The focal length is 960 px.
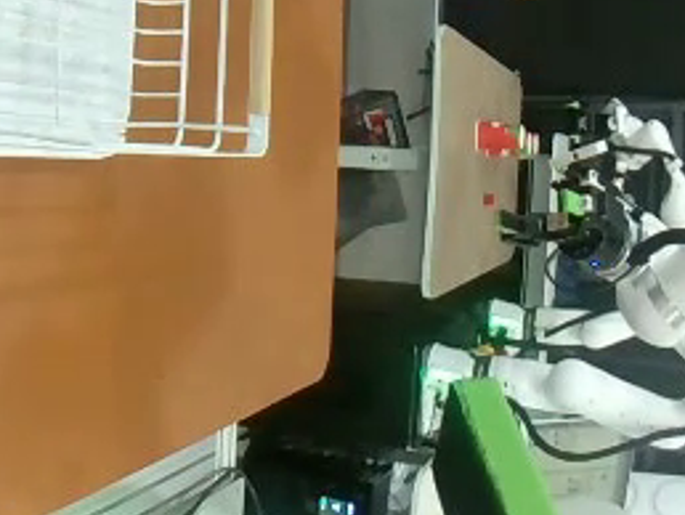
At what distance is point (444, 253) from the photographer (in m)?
2.207

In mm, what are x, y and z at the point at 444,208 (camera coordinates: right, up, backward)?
(234, 108, -2186)

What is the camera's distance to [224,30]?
84.2 cm

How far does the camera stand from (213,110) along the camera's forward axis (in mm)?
898

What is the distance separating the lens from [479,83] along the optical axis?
243.2 centimetres

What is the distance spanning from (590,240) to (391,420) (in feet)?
4.045

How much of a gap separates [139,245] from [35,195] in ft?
0.492

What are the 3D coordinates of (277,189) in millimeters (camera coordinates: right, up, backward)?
(-71, 74, -1058)

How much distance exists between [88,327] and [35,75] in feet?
0.670

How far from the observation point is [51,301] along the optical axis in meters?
0.675

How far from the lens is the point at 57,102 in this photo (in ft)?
2.113

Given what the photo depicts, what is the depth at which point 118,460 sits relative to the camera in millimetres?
783

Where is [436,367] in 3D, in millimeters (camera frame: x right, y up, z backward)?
(228, -263, -2289)

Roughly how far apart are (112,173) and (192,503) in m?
0.557

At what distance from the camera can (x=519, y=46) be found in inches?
157.93

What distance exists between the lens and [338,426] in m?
2.352
